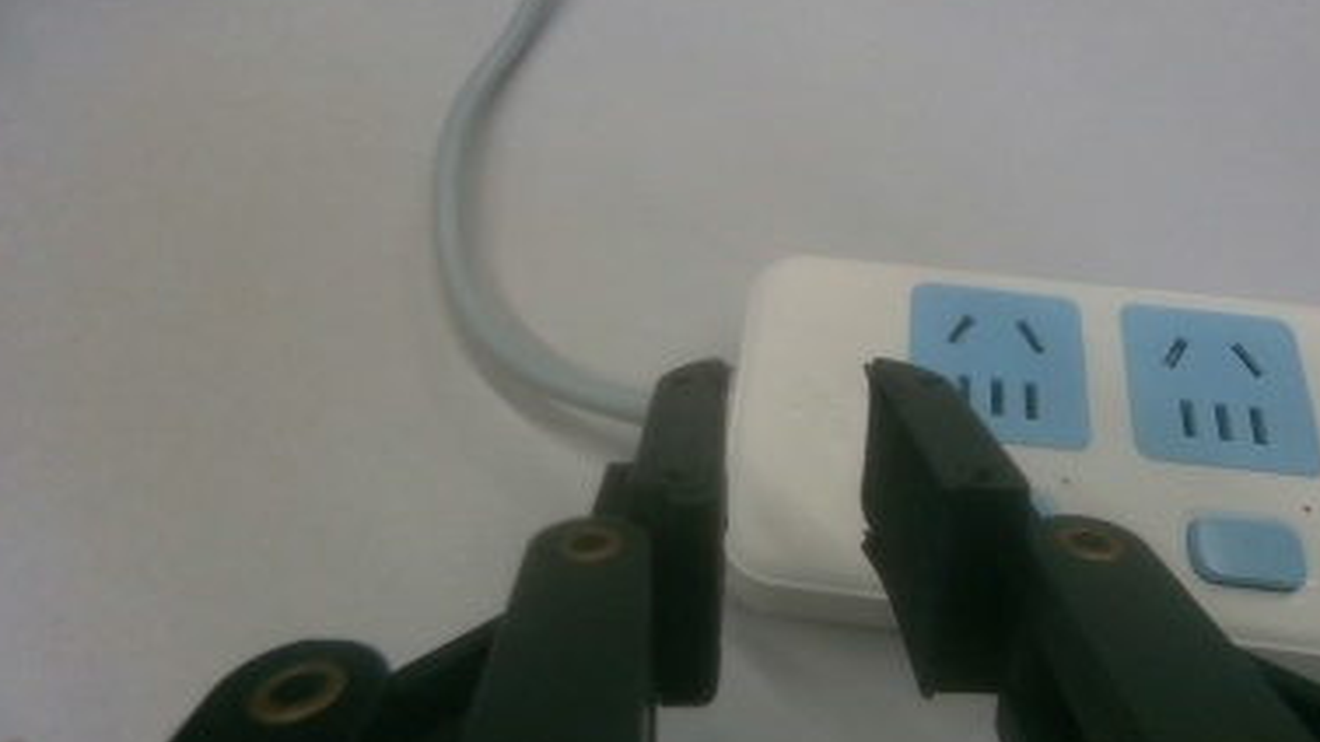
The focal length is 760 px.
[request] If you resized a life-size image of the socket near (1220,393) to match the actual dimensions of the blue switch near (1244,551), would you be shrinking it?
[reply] yes
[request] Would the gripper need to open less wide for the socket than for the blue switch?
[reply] no
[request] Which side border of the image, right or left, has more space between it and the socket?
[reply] left
